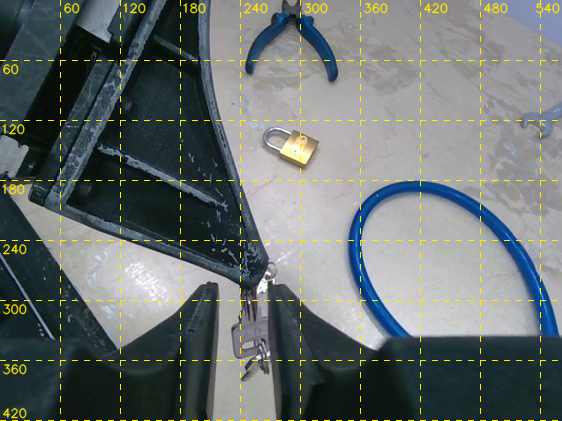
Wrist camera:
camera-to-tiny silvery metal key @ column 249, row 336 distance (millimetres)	161
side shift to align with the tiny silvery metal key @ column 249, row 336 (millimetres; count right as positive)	+2
